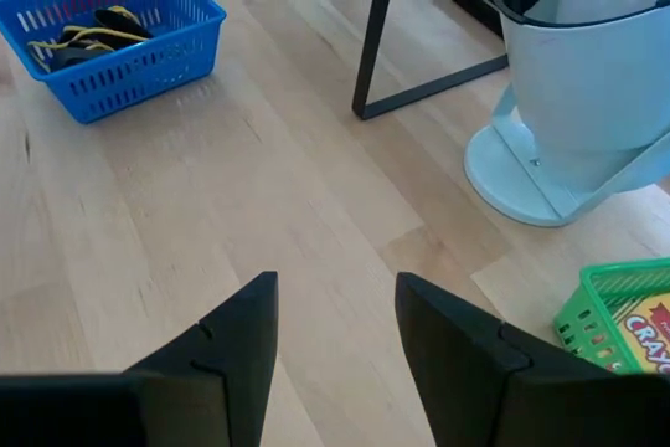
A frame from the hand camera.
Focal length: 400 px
> Scanning this image right to left, as in Arabic, would you reach the blue basket located at (109, 82) after or before the centre?
after
> For someone facing the lens head-on, which arm, left or right, would have to reach across their body to touch the green basket located at (619, 284)?
right
> If you covered the half of the photo that doesn't show the part of the green basket located at (619, 284), which half would stay visible, right or left?
right
